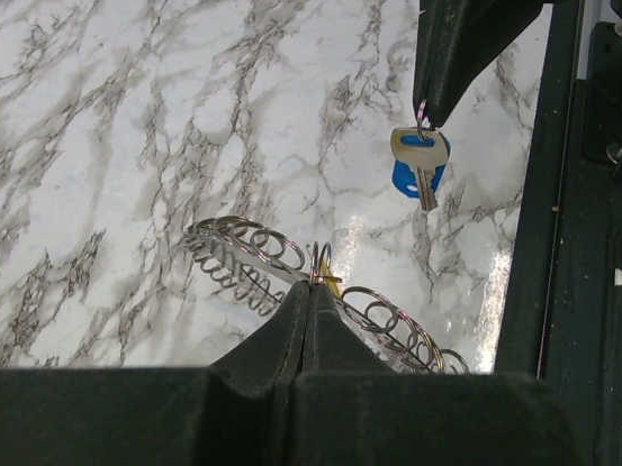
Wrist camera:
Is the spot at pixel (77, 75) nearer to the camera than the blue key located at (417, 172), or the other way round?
That's the blue key located at (417, 172).

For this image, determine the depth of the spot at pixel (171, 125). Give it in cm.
Roughly 49.0 cm from the viewpoint.

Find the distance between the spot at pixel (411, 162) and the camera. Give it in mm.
189 mm, roughly.

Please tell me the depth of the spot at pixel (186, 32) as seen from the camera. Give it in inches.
It's roughly 22.0 in from the lens.

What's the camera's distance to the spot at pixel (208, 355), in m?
0.371 m from the camera.

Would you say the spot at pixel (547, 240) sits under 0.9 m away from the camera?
Yes

